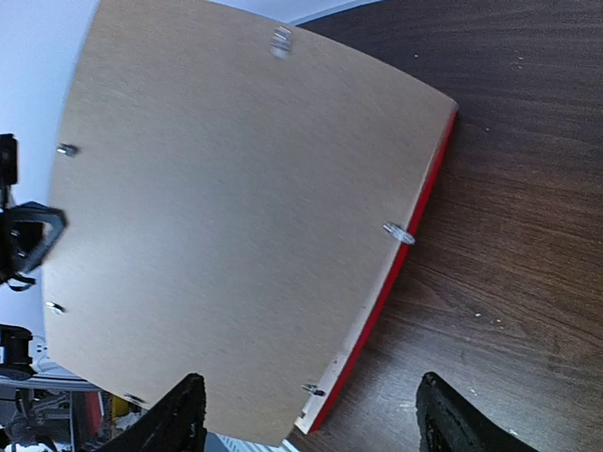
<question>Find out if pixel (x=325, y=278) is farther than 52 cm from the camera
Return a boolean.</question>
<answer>False</answer>
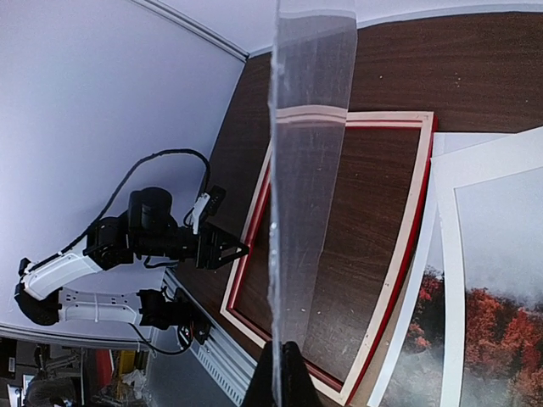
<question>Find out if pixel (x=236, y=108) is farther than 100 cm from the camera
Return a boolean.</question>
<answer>False</answer>
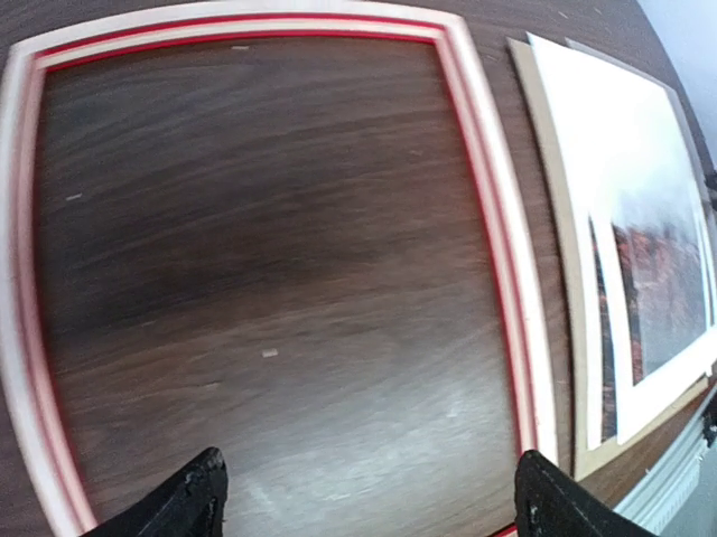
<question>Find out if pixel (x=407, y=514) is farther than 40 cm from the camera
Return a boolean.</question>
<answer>False</answer>
